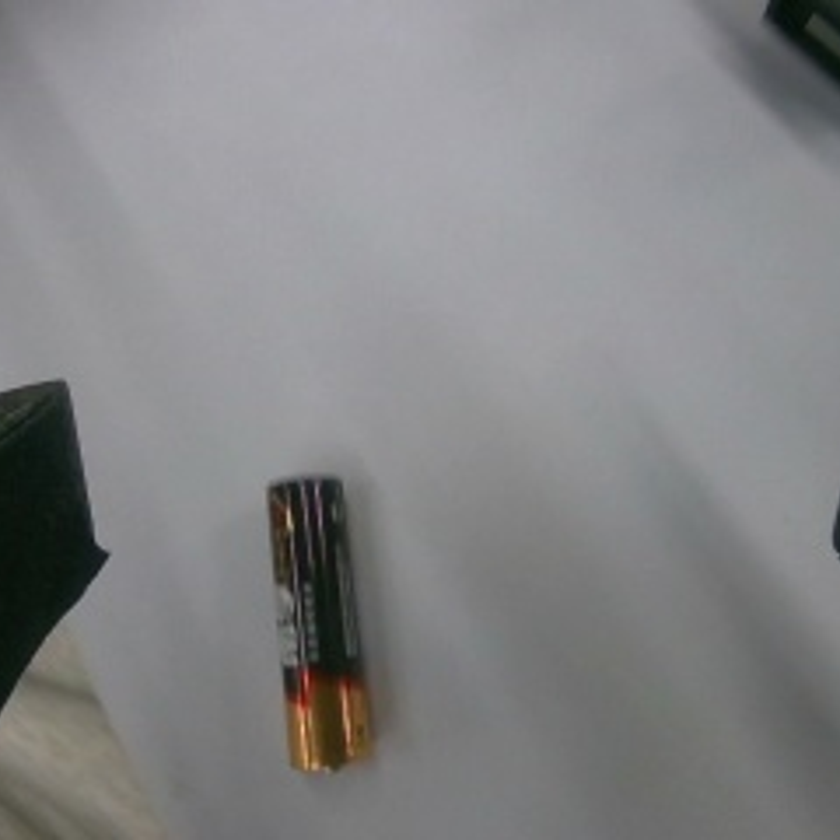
The AA battery is approximately 1.3 cm in width.
